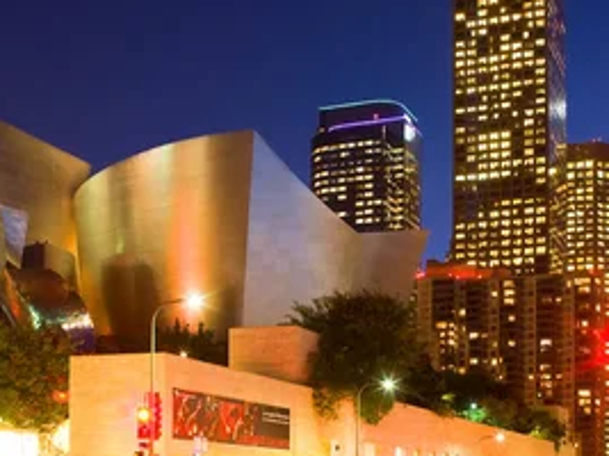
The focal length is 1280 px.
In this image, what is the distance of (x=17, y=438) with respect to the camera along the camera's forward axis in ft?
174

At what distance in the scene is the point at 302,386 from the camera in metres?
68.5

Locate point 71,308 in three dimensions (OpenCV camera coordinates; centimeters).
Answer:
(-1386, 485, 7639)

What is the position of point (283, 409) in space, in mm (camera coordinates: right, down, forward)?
(-1053, 9272, 64966)

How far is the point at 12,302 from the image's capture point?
242 feet

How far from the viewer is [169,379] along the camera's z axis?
5236cm

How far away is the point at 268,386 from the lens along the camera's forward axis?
63.0 metres

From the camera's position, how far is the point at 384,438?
7886cm

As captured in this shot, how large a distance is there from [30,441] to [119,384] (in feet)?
16.3

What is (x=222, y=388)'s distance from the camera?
189 feet

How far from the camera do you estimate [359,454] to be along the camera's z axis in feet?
242

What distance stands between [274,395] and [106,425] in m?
13.3

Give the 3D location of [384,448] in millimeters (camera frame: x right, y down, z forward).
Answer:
(4976, 13731, 79011)

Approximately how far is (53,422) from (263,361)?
16097 millimetres

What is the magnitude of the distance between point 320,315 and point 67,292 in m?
15.3

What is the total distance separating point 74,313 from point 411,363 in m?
20.3

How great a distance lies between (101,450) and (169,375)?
4217 millimetres

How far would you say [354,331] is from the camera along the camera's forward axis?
71.5 metres
